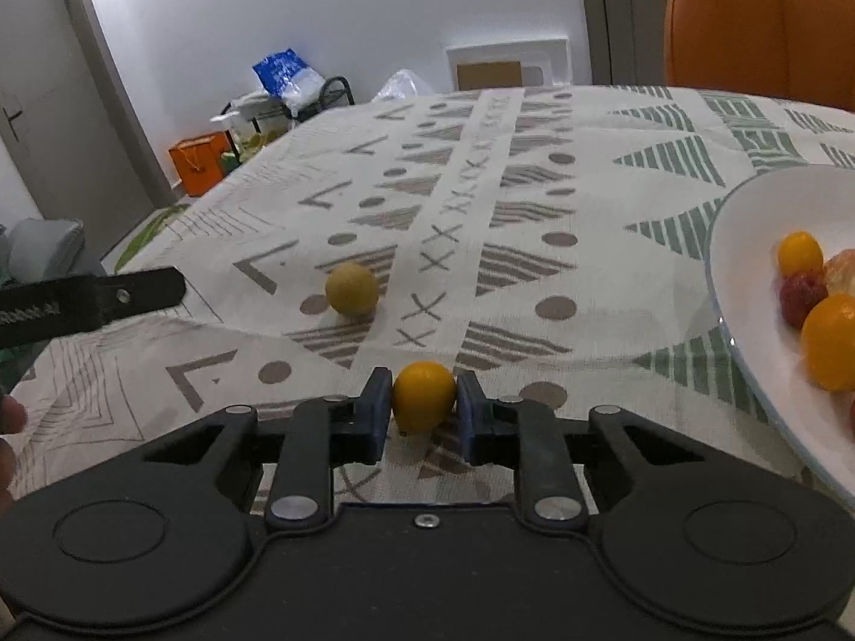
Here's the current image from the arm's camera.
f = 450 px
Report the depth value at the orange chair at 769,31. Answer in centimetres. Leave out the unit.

45.5

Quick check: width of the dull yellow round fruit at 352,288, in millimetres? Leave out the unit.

28

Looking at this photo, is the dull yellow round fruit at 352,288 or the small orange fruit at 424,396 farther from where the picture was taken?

dull yellow round fruit

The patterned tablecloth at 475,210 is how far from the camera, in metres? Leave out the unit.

0.263

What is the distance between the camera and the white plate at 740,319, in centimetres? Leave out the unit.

12.8

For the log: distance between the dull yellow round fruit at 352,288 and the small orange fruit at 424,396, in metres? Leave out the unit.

0.098

